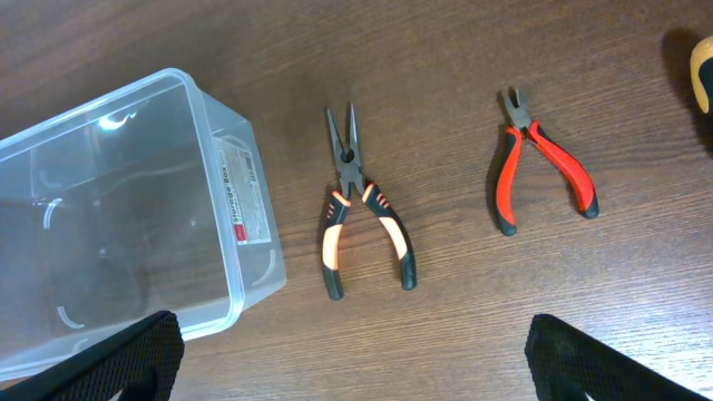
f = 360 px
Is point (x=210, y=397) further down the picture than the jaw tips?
Yes.

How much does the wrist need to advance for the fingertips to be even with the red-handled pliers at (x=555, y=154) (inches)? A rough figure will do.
About 7 in.

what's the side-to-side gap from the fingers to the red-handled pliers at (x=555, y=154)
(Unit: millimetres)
149 mm to the right, approximately.

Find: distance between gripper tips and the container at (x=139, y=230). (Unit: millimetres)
It's 358 mm.

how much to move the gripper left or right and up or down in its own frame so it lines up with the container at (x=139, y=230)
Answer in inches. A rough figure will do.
It's 9 in to the left and 4 in down.

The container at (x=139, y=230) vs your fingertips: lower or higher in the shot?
The container at (x=139, y=230) is higher in the shot.

